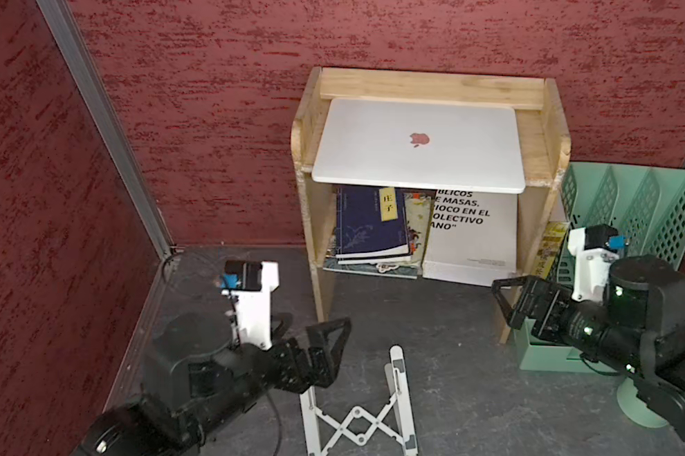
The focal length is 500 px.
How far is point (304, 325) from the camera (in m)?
1.087
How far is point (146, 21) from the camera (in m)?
0.859
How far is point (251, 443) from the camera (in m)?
0.921
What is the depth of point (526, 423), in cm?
94.7
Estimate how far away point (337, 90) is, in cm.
83.8
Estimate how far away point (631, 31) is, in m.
0.868
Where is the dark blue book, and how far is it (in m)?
(371, 220), 0.950 m
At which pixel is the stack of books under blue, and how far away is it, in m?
(380, 231), 0.923 m
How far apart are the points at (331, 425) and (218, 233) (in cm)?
60.5
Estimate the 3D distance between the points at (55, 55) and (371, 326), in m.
0.756
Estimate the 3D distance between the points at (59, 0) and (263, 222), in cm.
55.8
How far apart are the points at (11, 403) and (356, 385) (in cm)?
56.2
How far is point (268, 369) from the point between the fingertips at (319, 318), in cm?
11.6
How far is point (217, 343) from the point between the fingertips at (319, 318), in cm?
20.4
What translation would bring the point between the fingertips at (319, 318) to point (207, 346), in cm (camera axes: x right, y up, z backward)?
-6.7, -1.3, 19.9
